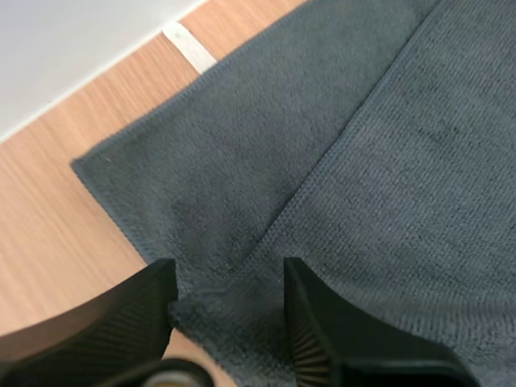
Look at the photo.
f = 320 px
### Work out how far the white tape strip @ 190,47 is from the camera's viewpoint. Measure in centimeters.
15.9

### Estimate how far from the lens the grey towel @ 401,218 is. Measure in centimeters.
14.7

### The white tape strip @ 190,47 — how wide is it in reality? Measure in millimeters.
11

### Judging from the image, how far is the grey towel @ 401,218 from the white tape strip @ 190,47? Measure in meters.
0.133

